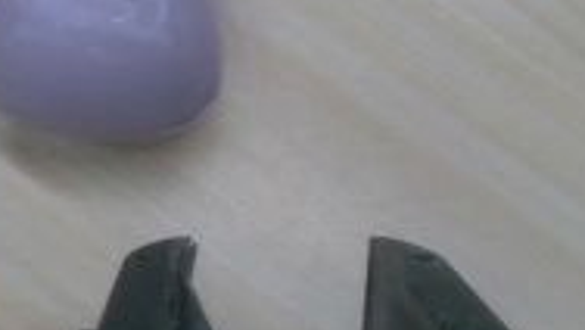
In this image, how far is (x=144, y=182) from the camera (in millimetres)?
151

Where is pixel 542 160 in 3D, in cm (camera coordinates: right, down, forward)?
(5.9, -0.1, 17.1)

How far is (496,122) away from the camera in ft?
0.564

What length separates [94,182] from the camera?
0.149 metres

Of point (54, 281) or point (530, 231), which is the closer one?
point (54, 281)

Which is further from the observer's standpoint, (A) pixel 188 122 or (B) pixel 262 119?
(B) pixel 262 119

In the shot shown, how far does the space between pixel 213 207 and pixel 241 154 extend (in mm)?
14

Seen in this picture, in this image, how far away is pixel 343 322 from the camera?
0.488ft

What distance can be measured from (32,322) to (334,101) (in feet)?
0.282

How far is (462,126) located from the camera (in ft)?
0.558

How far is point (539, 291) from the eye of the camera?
0.160 meters

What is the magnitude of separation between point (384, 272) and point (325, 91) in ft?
0.258

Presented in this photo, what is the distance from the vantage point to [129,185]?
150mm

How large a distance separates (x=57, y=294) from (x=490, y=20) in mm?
125

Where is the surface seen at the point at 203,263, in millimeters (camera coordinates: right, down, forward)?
(-20, 22, 148)

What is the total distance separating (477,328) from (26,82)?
0.093m

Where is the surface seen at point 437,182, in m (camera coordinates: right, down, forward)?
(0.033, 0.004, 0.164)

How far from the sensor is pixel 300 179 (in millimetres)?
158

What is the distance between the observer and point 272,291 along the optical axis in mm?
148

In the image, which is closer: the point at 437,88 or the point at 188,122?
the point at 188,122
